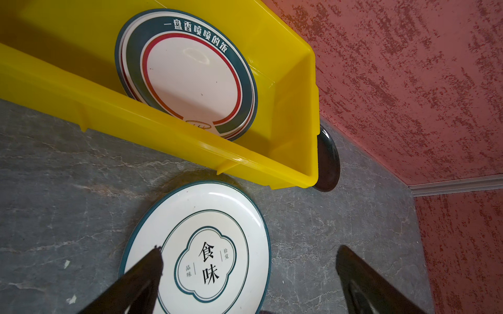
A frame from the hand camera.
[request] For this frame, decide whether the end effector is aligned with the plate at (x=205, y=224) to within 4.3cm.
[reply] No
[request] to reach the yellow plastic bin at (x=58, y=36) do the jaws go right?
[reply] No
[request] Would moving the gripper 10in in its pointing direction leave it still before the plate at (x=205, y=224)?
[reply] No
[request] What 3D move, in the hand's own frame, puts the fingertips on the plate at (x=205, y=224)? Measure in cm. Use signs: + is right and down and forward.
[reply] [-5.6, 8.9, 10.8]
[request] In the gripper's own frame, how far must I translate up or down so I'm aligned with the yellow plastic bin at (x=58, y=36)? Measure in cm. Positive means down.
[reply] -11.1
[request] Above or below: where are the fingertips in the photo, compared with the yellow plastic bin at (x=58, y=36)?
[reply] Below
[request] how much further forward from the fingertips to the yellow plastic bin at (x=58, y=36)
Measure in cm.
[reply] 17.3
